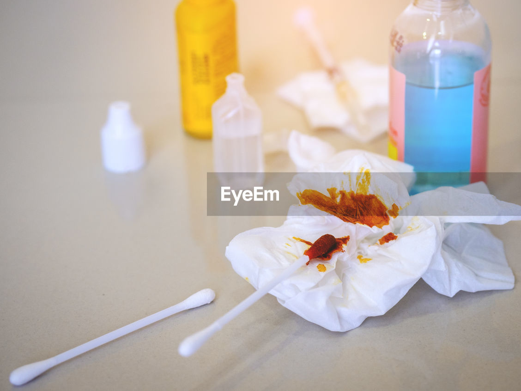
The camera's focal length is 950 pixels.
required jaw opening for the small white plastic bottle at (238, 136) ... 0.019m
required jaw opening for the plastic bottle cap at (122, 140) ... 0.017m
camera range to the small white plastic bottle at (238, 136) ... 0.375m
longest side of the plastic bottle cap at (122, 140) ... 0.029m
